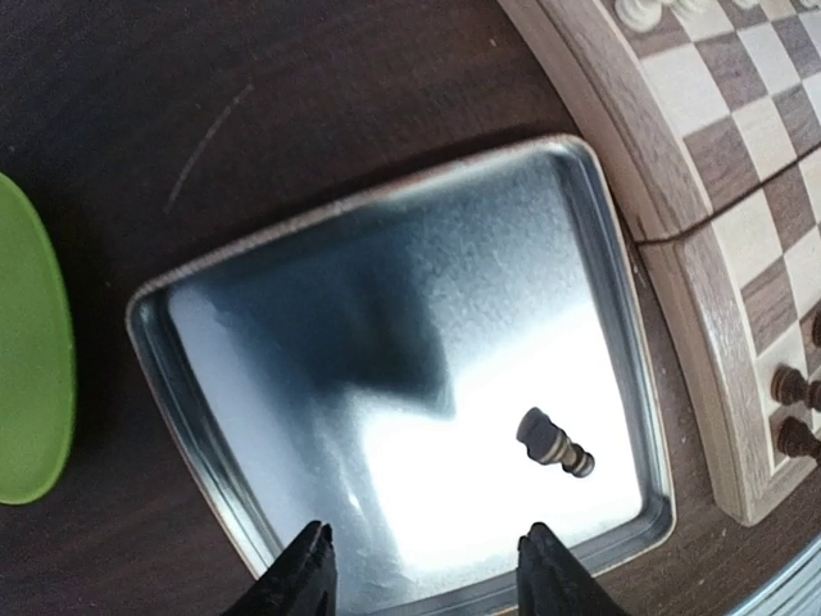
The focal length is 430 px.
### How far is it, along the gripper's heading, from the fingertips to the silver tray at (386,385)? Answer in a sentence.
Along where the gripper points, the separation between its tips and the silver tray at (386,385) is 0.06 meters.

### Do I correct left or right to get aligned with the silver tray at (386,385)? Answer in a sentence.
Relative to the gripper, the silver tray at (386,385) is on the left.

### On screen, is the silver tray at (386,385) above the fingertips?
Yes.

